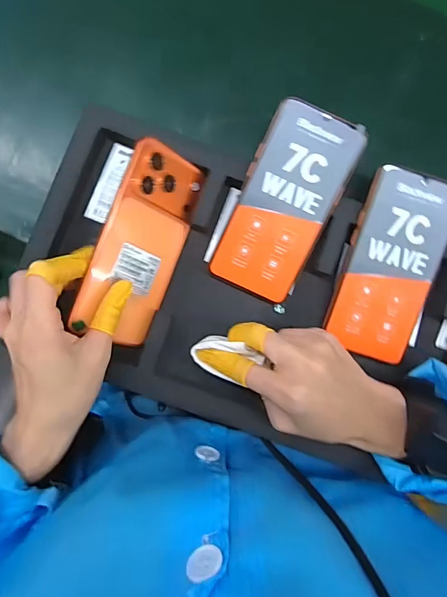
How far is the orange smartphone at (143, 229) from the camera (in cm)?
33.7
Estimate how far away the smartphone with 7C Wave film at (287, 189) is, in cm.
34.8
